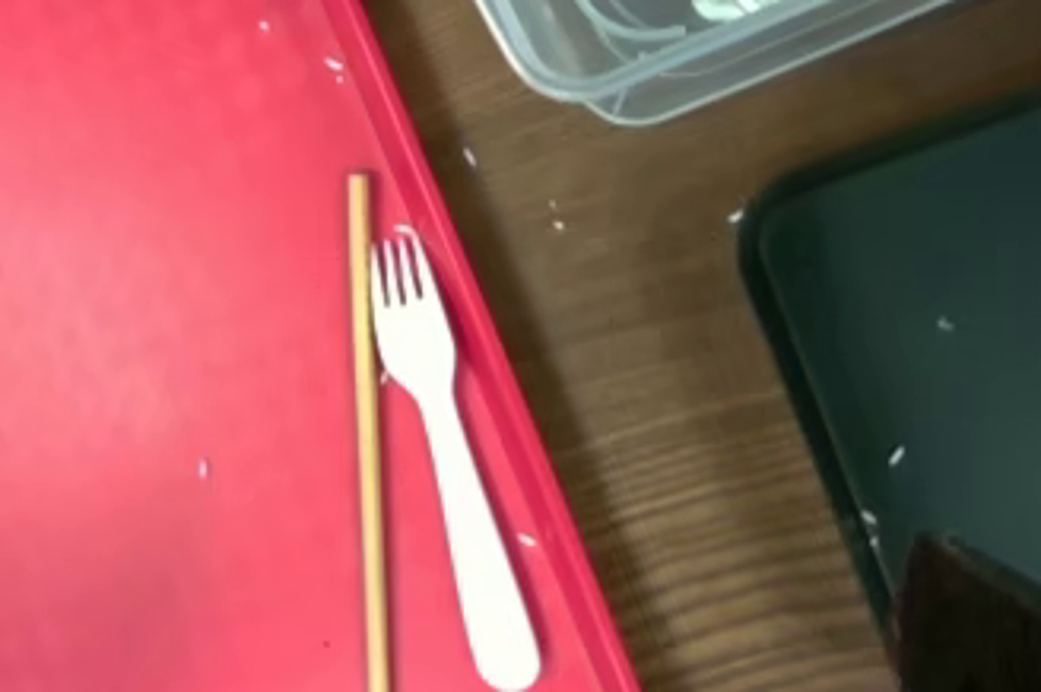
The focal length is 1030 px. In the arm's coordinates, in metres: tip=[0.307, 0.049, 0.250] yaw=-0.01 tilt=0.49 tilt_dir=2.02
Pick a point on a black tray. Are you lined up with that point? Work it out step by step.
Black tray: at (937, 249)
Going straight down, the gripper lands at: (579, 312)
Gap right in the picture ≈ 0.111 m
Gap up in the picture ≈ 0.023 m
Picture right, in the arm's axes = (cos(yaw), sin(yaw)) = (cos(-0.01), sin(-0.01)) = (1.000, -0.010)
Picture up, in the arm's axes = (-sin(yaw), cos(yaw)) = (0.010, 1.000)
Move = gap right × picture right + gap up × picture up = 0.111 × (1.000, -0.010) + 0.023 × (0.010, 1.000) = (0.111, 0.022) m
Goal = tip + move = (0.307, 0.049) + (0.111, 0.022) = (0.418, 0.071) m
Length of the move = √(0.111² + 0.022²) = 0.113 m
Lined up (within 0.02 m)? 0.113 ≥ 0.02, so no
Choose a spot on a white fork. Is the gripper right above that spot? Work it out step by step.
White fork: at (417, 344)
Going straight down, the gripper lands at: (579, 312)
Gap right in the picture ≈ -0.054 m
Gap up in the picture ≈ -0.012 m
Picture right, in the arm's axes = (cos(yaw), sin(yaw)) = (cos(-0.01), sin(-0.01)) = (1.000, -0.010)
Picture up, in the arm's axes = (-sin(yaw), cos(yaw)) = (0.010, 1.000)
Move = gap right × picture right + gap up × picture up = -0.054 × (1.000, -0.010) + (-0.012) × (0.010, 1.000) = (-0.054, -0.011) m
Goal = tip + move = (0.307, 0.049) + (-0.054, -0.011) = (0.253, 0.038) m
Length of the move = √((-0.054)² + (-0.011)²) = 0.055 m
Lined up (within 0.02 m)? 0.055 ≥ 0.02, so no
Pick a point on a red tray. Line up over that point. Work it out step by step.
Red tray: at (20, 153)
Going straight down, the gripper lands at: (579, 312)
Gap right in the picture ≈ -0.215 m
Gap up in the picture ≈ 0.056 m
Picture right, in the arm's axes = (cos(yaw), sin(yaw)) = (cos(-0.01), sin(-0.01)) = (1.000, -0.010)
Picture up, in the arm's axes = (-sin(yaw), cos(yaw)) = (0.010, 1.000)
Move = gap right × picture right + gap up × picture up = -0.215 × (1.000, -0.010) + 0.056 × (0.010, 1.000) = (-0.214, 0.058) m
Goal = tip + move = (0.307, 0.049) + (-0.214, 0.058) = (0.093, 0.107) m
Length of the move = √((-0.214)² + 0.058²) = 0.222 m
Lined up before the move (within 0.02 m)? 0.222 ≥ 0.02, so no
